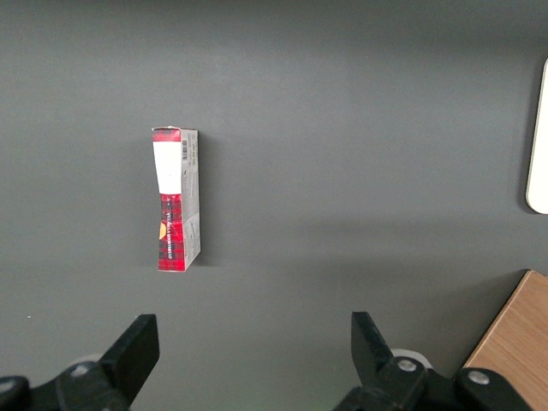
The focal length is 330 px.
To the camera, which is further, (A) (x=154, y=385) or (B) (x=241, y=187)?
(A) (x=154, y=385)

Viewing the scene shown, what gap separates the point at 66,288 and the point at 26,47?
39.7 cm

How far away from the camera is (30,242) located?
569 mm

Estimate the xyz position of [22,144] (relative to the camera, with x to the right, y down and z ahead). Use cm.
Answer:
(-41.1, -10.7, 53.5)

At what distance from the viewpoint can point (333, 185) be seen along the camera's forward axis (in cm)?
55.0

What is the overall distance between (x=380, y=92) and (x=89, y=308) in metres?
0.623

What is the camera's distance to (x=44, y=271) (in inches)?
22.80

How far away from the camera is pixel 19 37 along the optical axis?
0.504 metres

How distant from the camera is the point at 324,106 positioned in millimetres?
524

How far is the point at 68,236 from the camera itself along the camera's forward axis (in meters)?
0.566

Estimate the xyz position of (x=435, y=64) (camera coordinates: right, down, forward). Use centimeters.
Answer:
(24.6, -22.5, 51.1)

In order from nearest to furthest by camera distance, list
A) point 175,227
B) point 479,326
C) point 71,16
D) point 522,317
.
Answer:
point 175,227 < point 71,16 < point 522,317 < point 479,326

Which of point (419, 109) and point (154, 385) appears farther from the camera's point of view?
point (154, 385)

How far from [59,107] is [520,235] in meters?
0.793

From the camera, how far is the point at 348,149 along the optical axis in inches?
21.18

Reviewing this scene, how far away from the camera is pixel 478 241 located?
0.570 metres

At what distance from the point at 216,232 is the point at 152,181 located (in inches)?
5.29

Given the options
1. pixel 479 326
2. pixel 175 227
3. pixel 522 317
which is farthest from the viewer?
pixel 479 326

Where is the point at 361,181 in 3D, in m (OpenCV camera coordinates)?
(0.141, -0.048, 0.548)

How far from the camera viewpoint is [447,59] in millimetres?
510

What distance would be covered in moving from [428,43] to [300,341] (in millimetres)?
541

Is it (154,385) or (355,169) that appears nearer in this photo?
(355,169)

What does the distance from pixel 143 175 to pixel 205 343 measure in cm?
32.3
